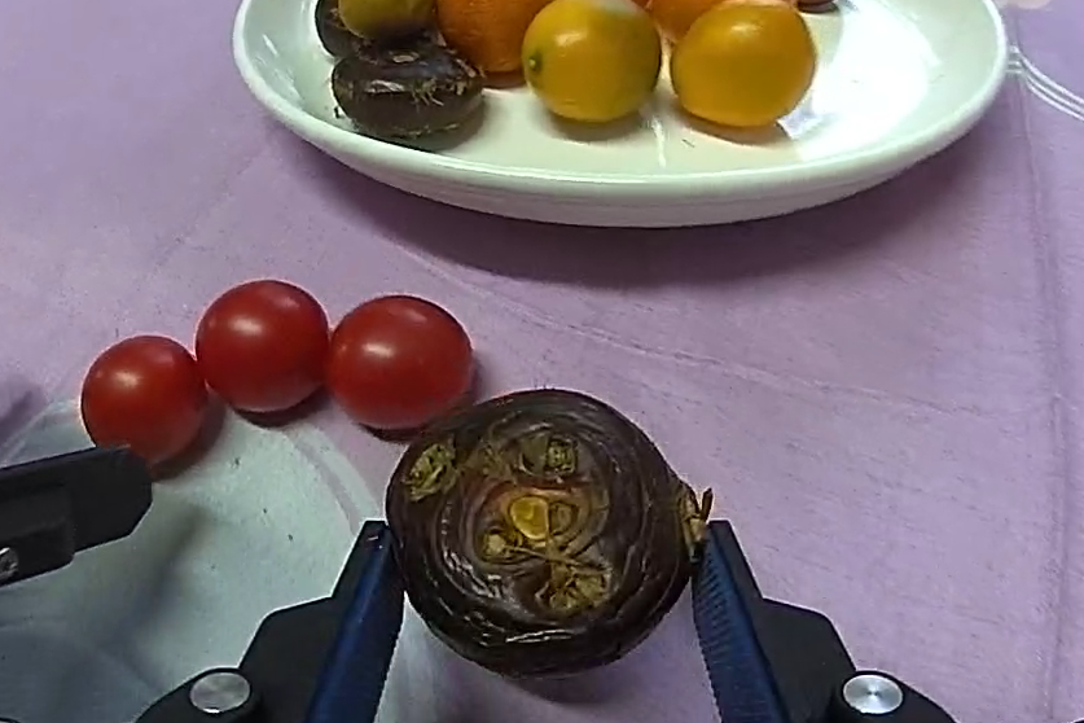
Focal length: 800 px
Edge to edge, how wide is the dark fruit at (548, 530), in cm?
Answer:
About 4 cm, judging by the image.
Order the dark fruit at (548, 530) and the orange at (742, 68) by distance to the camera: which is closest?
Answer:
Should be the dark fruit.
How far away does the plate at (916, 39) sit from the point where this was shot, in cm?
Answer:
Maybe 24 cm.
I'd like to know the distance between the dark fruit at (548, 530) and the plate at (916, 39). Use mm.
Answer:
About 229 mm, straight-line.
